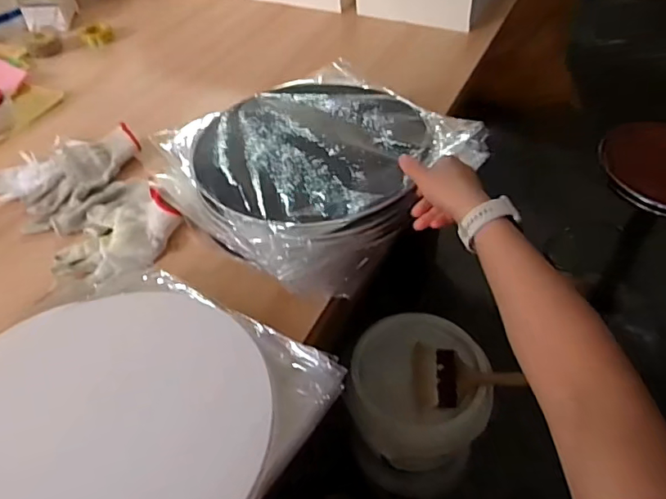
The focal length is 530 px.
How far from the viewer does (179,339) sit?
1.820ft

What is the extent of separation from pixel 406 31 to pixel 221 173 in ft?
2.19

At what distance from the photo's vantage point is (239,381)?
1.715 ft

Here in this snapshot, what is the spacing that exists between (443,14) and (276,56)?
37.9 cm

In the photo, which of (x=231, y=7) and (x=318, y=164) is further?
(x=231, y=7)

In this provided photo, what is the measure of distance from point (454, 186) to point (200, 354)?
0.31 meters

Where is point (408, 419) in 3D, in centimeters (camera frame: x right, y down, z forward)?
(13.4, 30.0, 94.4)

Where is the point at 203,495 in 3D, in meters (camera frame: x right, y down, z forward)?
(-0.111, 0.211, 0.458)

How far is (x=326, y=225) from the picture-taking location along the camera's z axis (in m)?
0.59

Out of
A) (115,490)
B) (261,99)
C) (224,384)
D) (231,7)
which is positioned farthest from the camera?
(231,7)

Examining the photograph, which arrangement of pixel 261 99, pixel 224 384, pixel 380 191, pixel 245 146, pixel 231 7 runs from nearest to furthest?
pixel 224 384 → pixel 380 191 → pixel 245 146 → pixel 261 99 → pixel 231 7

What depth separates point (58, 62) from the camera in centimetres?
109.9

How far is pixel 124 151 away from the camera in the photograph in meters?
0.84

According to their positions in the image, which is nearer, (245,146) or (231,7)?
(245,146)

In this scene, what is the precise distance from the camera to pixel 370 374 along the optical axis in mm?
958

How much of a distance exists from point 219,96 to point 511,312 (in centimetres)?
75.8

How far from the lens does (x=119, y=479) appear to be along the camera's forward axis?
18.52 inches

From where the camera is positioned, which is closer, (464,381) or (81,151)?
(81,151)

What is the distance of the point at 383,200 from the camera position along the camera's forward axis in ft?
2.00

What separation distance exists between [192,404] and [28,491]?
150 mm

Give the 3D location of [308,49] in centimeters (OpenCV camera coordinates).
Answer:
(-5.0, -41.0, 109.4)

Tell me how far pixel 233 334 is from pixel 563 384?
31.3 cm

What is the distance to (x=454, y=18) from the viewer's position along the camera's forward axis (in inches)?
44.57
